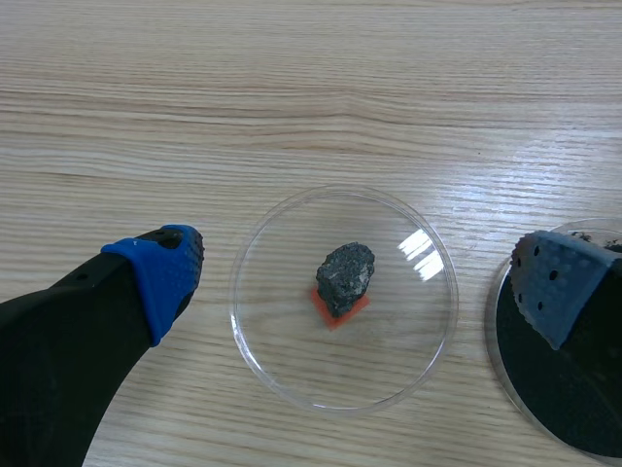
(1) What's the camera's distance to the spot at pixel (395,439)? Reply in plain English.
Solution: I'd say 15.0 cm.
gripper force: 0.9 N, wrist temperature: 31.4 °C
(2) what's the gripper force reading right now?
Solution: 0.9 N
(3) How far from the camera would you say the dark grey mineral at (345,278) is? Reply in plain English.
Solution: The dark grey mineral at (345,278) sits about 14.5 cm away.
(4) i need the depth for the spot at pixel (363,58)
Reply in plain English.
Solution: I'd estimate 19.4 cm.
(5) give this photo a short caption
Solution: a dark, shiny lump on a reddish-orange patch in a clear dish, between two gripper fingers.
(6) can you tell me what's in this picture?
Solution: a robot gripper with blue-tipped fingers is above a wood-grain table, where a dark rocky lump sits in a clear round dish and another round dish with something dark in it is partly visible on the right.
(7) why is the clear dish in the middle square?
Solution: it's not square, it's round
